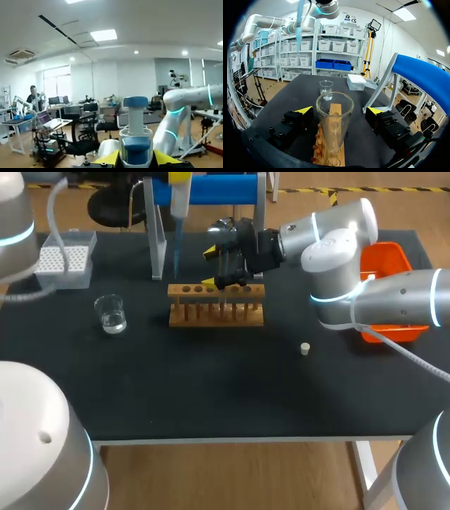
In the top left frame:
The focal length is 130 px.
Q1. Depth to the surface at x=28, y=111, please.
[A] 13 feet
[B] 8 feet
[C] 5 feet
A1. B

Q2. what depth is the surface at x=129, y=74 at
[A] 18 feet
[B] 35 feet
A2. A

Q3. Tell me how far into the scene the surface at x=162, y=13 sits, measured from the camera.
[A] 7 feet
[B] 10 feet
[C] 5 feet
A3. A

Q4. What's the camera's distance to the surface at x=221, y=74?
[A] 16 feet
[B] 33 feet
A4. A

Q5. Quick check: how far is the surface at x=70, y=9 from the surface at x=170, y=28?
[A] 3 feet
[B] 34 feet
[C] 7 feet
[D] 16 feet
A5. C

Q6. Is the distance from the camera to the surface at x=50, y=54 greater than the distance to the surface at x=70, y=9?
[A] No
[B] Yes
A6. B

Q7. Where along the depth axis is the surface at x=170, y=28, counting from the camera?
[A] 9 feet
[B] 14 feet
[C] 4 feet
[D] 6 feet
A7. A

